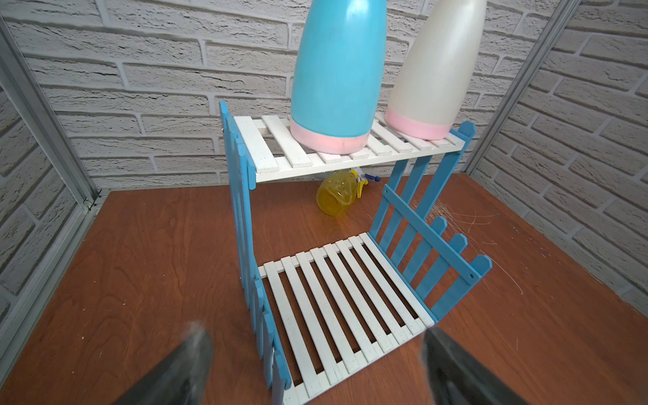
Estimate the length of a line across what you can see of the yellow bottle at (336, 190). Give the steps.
True size ≈ 8.8 cm
Opposite edges: (324, 180), (353, 203)
Size in pixels = √((353 − 324)² + (203 − 180)²) = 37 px
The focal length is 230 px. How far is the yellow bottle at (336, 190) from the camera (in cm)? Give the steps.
Distance from the camera = focal length × true size ÷ size in pixels = 230 × 8.8 ÷ 37 = 54.7 cm
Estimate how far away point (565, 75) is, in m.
0.627
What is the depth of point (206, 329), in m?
0.350
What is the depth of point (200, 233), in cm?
48.0
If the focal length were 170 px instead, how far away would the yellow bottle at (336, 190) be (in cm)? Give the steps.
Distance from the camera = focal length × true size ÷ size in pixels = 170 × 8.8 ÷ 37 = 40.4 cm
